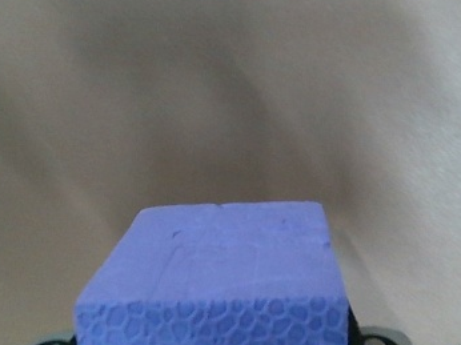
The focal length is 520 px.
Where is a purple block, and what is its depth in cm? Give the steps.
Location: (213, 315)
Edges: (75, 315), (347, 315)
Span in pixels = 347 − 75 = 272 px
Actual span ≈ 5.7 cm
Distance = focal length × actual span ÷ span in pixels = 520 × 5.7 ÷ 272 = 10.9 cm
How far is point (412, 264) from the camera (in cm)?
18.6
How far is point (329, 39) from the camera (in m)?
0.183
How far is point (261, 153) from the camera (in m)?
0.191
